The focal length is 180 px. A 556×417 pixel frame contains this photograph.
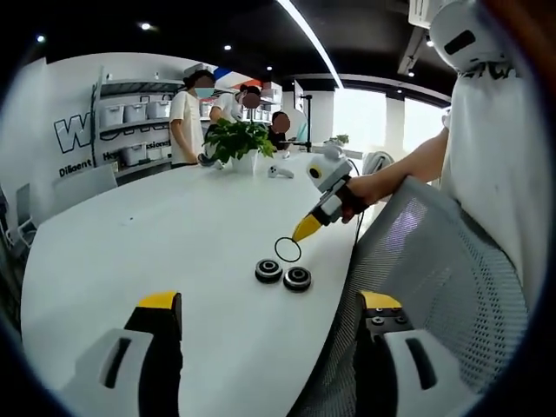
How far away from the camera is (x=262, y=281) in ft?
0.90

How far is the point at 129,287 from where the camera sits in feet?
0.73

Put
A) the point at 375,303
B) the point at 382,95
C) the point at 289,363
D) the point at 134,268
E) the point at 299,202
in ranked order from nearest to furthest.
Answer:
the point at 375,303, the point at 289,363, the point at 134,268, the point at 299,202, the point at 382,95

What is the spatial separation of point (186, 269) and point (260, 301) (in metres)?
0.15

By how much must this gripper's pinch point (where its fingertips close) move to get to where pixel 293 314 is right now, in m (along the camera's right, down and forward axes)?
(0.022, 0.080, 0.104)

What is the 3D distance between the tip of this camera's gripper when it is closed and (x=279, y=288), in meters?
0.16

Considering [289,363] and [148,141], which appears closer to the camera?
[289,363]

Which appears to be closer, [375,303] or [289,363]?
[375,303]

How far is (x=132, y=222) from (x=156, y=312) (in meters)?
0.50

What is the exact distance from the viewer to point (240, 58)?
293.3 centimetres

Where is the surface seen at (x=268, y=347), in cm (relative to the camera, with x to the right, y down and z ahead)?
(-0.7, 15.9, 17.4)

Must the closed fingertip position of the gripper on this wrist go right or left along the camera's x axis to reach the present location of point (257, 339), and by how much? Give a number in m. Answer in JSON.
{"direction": "left", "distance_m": 0.024}

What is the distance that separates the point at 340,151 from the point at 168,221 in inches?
18.18

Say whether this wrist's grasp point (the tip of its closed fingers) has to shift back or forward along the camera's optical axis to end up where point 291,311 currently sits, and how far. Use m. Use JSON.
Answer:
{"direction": "forward", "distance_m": 0.109}

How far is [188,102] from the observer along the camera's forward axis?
3.829ft

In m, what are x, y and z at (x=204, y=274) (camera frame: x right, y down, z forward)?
(-0.118, 0.105, 0.283)

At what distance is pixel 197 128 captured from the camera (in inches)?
52.81

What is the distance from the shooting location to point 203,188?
2.325 feet

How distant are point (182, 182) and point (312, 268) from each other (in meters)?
0.75

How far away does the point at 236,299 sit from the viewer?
0.793 feet

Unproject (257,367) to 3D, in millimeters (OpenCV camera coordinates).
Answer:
(-18, 171, 147)

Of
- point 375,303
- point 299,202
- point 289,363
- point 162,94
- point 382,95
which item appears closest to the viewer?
point 375,303

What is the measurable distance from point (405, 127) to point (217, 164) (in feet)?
18.07

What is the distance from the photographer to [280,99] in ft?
14.43

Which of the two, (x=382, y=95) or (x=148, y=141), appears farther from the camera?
(x=382, y=95)

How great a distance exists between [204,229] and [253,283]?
21.0 cm

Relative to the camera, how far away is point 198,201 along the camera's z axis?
588 mm
